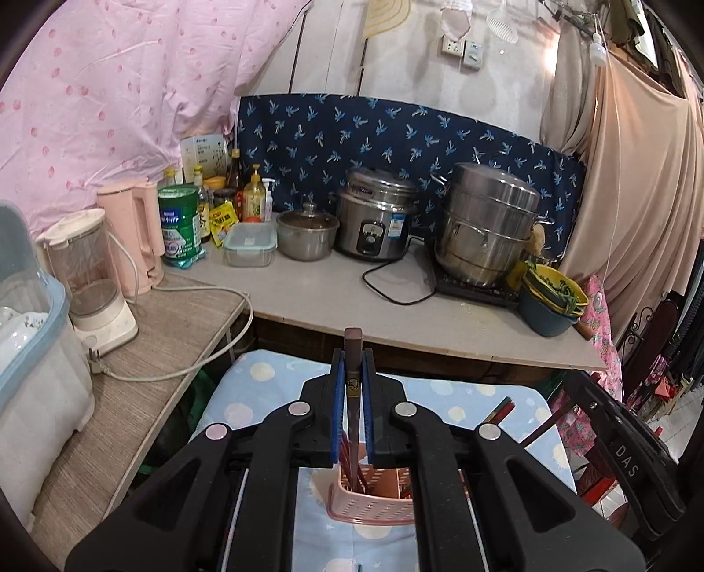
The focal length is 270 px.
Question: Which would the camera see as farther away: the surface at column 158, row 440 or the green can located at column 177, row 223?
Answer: green can located at column 177, row 223

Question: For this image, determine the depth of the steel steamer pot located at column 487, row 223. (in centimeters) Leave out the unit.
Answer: 63.1

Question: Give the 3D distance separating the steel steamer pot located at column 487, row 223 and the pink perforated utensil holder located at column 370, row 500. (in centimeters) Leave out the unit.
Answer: 65.8

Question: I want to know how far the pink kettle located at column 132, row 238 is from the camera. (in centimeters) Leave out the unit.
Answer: 41.4

